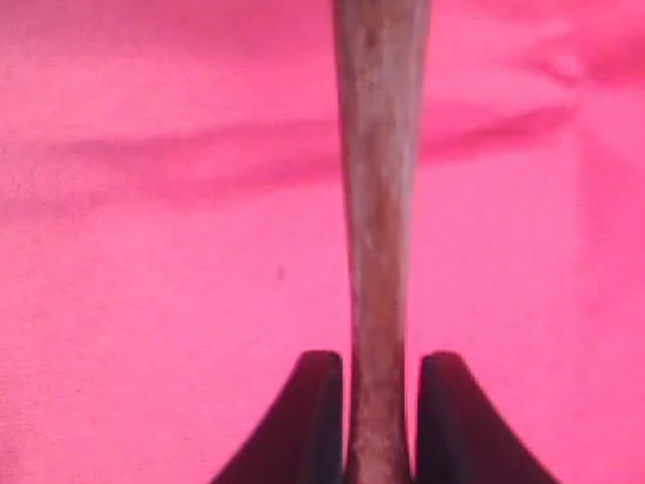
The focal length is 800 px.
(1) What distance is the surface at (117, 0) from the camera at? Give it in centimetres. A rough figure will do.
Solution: 19 cm
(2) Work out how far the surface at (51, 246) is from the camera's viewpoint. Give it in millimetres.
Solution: 194 mm
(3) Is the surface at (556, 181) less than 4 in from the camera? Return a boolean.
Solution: false
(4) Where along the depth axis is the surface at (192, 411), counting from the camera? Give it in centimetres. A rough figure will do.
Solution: 21 cm
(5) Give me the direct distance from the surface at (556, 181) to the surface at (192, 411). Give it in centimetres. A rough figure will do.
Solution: 12 cm
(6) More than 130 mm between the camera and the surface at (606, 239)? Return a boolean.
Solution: true
